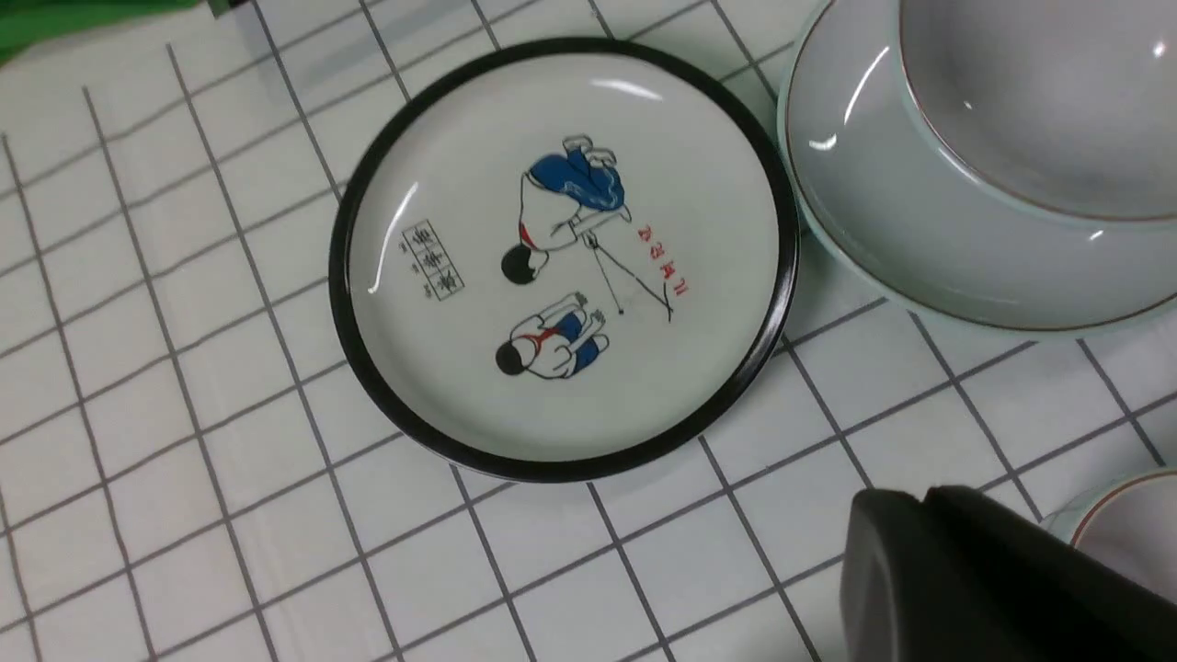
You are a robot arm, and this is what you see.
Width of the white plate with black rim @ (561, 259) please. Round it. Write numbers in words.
seven inches
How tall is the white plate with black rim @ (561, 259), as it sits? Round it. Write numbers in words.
one inch
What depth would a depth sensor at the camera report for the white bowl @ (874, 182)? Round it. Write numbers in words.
thirteen inches
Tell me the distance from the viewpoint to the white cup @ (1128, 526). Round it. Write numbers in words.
twelve inches
